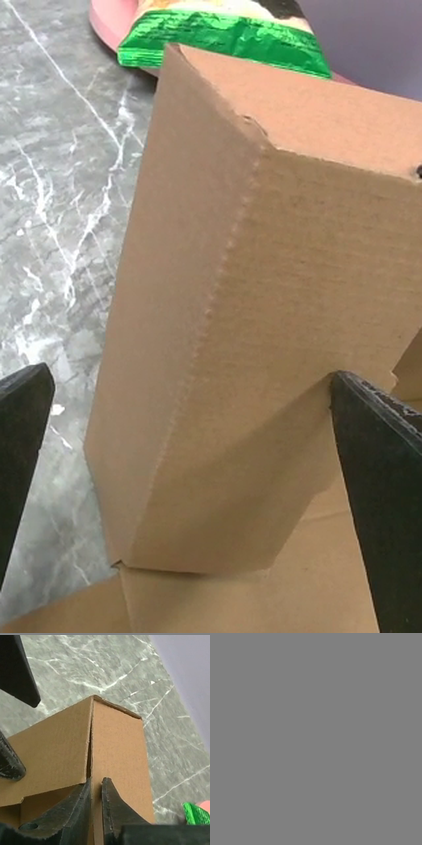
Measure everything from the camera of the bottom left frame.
Would moving the gripper 1 cm in its pointing direction leave it still before the raised cardboard at (118,749)?
a) No
b) Yes

b) Yes

How much left-right adjustment before the fingers are lined up with the raised cardboard at (118,749)?

1.5 cm to the right

